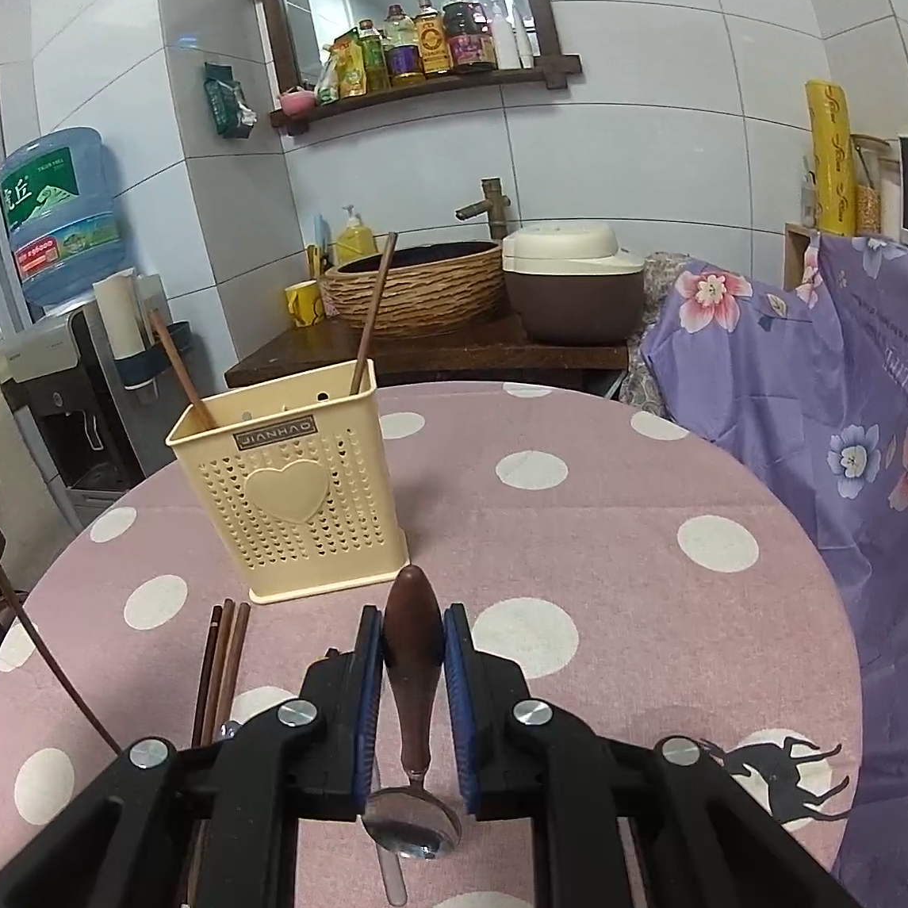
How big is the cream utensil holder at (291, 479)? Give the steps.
Physical size ≈ 16.7 cm
Edges: (266, 382), (306, 594)
Size in pixels = √((306 - 266)² + (594 - 382)²) = 216 px
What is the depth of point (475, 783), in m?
0.064
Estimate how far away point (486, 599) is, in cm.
34.4
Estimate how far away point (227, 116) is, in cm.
77.1
